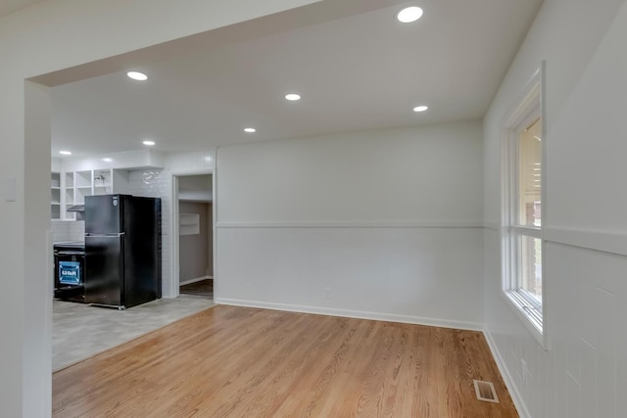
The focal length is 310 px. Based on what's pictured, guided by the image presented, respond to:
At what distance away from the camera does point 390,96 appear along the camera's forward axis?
2.78 m

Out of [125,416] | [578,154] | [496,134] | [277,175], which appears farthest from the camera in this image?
[277,175]

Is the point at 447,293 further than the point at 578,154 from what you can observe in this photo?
Yes

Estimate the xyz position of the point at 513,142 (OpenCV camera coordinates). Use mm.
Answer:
(1545, -514, 2396)

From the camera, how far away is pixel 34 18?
171 centimetres

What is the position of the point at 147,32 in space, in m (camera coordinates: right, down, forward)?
(-0.76, -0.81, 1.43)

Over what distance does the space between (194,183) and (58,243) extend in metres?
2.51

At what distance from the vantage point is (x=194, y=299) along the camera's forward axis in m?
4.99

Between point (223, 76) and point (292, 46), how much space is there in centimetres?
69

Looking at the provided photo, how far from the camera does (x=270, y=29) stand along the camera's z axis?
131 cm

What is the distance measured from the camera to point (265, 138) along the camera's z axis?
169 inches

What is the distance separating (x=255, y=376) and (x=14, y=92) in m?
2.47

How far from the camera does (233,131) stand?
3.93 m

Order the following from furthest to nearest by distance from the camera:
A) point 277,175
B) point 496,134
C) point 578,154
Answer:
point 277,175, point 496,134, point 578,154

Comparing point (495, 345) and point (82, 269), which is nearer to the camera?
point (495, 345)

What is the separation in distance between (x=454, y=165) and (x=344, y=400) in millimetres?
2707

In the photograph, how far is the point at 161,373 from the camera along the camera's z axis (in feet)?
8.45

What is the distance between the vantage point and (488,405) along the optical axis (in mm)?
2117

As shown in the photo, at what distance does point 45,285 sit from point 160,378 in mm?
1200

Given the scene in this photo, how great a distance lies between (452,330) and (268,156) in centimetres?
320

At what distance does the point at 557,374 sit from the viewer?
1.38 metres

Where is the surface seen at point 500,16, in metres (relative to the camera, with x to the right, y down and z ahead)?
(0.99, -1.02, 1.65)

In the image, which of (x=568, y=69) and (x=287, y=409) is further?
(x=287, y=409)
